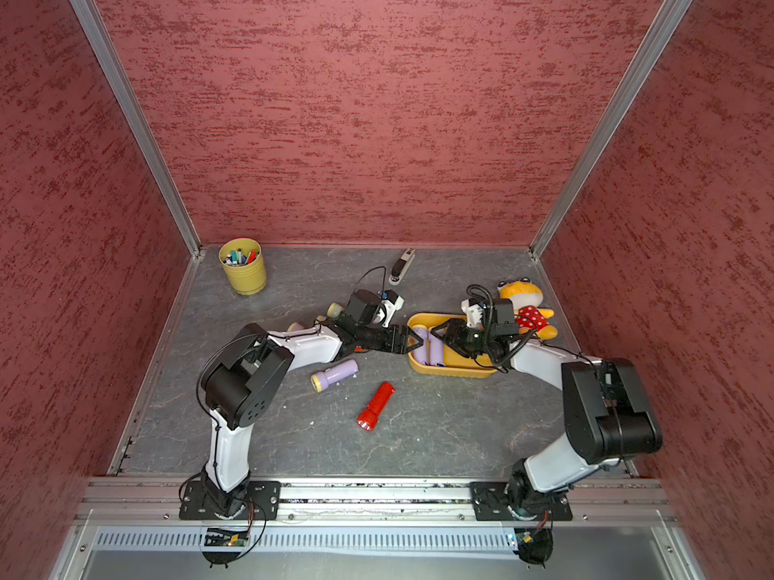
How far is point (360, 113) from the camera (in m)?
0.898
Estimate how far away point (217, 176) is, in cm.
105.6
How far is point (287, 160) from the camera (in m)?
1.007
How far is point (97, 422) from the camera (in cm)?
79.7
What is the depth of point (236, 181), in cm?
106.2
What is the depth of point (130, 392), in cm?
92.2
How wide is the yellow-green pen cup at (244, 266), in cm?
11.0
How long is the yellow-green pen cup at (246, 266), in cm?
17.8
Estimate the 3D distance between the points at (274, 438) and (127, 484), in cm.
32.7
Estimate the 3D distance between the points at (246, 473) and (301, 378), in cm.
30.1
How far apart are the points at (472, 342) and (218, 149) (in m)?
0.834
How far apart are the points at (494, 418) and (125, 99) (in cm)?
118.0
